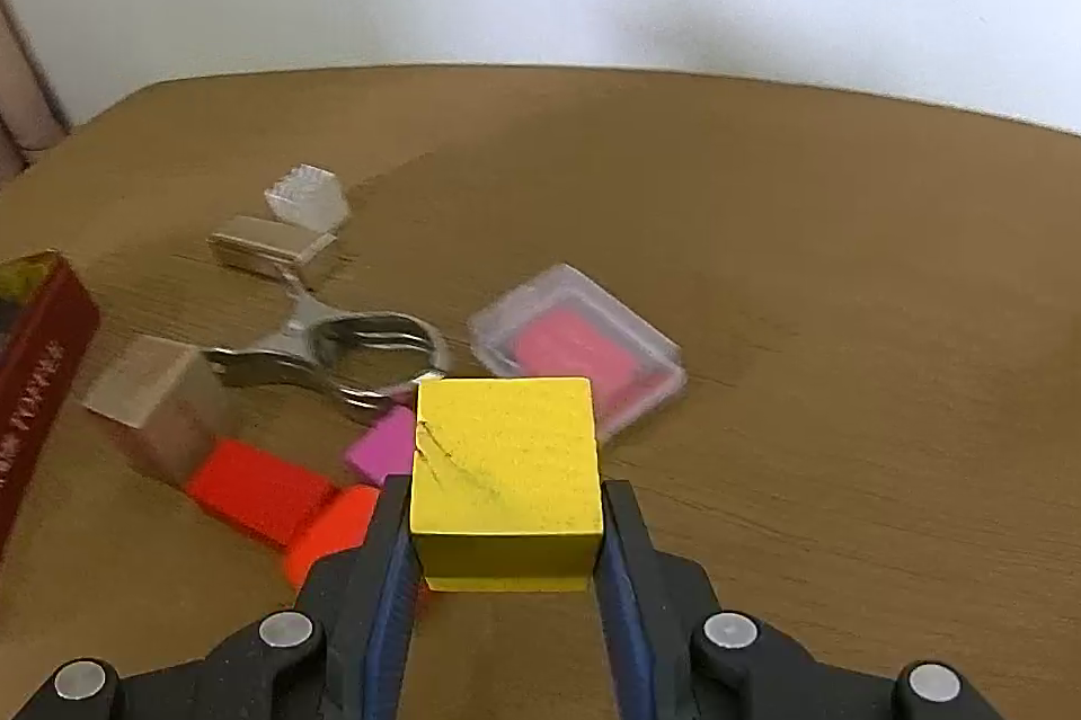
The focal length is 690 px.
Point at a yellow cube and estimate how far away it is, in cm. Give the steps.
Position in the image: (507, 459)
Edges: (506, 379), (506, 592)
Span in pixels = 592 - 379 = 213 px
Physical span ≈ 3.9 cm
Depth = focal length × physical span / span in pixels = 690 × 3.9 / 213 = 12.6 cm
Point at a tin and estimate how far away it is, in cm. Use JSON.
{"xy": [17, 425], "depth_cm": 30.2}
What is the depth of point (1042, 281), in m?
0.273
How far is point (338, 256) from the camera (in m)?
0.394
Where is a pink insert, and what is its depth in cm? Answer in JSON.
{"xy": [581, 346], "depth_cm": 29.3}
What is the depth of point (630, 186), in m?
0.383
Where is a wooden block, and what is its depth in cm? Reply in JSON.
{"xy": [164, 402], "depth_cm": 25.9}
